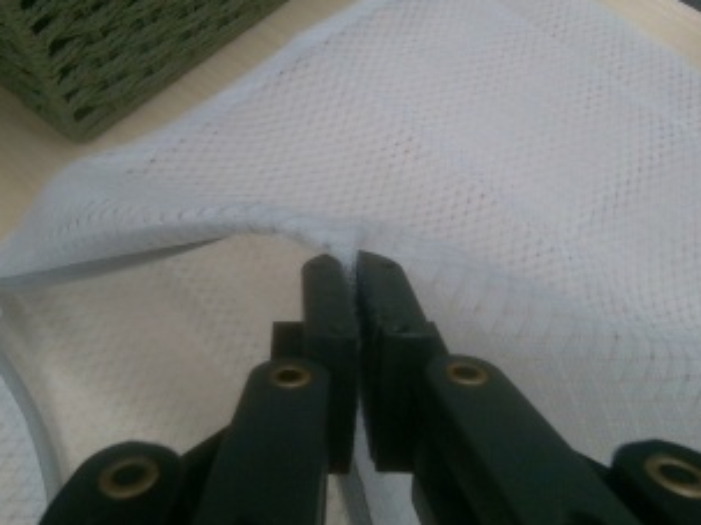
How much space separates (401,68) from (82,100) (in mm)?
183

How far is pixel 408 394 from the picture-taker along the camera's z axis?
0.078 metres

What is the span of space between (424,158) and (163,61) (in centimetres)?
15.4

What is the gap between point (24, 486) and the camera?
7.29 inches

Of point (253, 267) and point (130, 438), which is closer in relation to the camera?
point (130, 438)

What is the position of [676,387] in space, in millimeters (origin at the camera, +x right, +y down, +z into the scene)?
(141, 54, 234)

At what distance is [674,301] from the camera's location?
265mm

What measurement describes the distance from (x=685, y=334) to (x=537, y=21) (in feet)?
0.708

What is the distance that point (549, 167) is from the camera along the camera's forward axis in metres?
0.291

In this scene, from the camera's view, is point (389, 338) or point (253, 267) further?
point (253, 267)

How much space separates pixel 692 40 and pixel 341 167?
267 mm

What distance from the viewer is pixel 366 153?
10.91 inches

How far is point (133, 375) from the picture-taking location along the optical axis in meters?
0.210

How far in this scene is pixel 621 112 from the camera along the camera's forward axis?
0.318 meters

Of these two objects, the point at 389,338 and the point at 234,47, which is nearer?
the point at 389,338

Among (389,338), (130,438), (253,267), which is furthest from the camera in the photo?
(253,267)

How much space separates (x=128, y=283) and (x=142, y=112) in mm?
105

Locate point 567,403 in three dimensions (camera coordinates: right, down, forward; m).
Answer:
(0.092, 0.060, 0.224)

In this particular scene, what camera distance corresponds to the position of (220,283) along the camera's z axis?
23.3 centimetres

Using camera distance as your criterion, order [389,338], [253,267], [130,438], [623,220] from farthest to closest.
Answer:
[623,220] > [253,267] > [130,438] > [389,338]

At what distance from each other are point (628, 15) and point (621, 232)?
0.588ft

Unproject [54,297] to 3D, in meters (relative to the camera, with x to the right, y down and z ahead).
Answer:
(-0.136, 0.016, 0.219)

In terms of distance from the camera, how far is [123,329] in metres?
0.217
